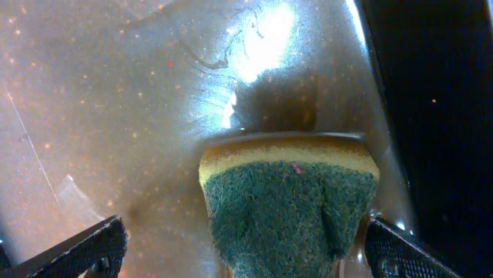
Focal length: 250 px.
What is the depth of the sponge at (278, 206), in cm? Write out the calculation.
Actual span ≈ 4.6 cm
Endpoints: (207, 207), (368, 205)
Apparent span = sqrt((368 - 207)^2 + (207 - 205)^2) = 161 px
Distance from the camera = focal length * actual span / apparent span = 250 * 4.6 / 161 = 7.1 cm
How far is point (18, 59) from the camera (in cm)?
10.1
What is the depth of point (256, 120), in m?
0.10
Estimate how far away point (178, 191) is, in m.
0.10
